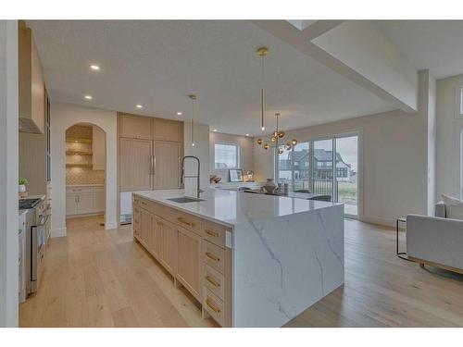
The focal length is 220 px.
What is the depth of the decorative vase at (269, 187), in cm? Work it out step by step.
Edges: (268, 178), (268, 194)
Actual size: about 30.3 cm
Apparent size = 194 - 178 = 16 px
Depth = focal length * actual size / apparent size = 220 * 30.3 / 16 = 416.6 cm
